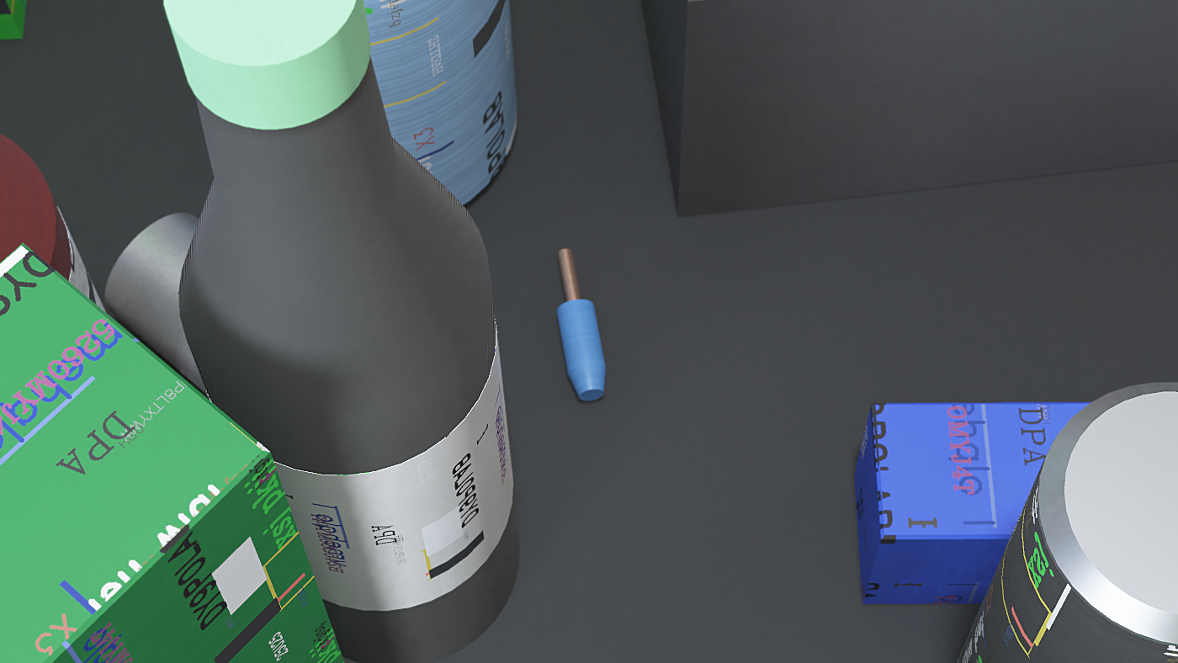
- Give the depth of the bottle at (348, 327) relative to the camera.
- Approx. 37.2 cm.
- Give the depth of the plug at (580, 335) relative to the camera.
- Approx. 54.1 cm.
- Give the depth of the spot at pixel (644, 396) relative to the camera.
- Approx. 54.3 cm.
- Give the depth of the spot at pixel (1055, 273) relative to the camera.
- Approx. 55.9 cm.
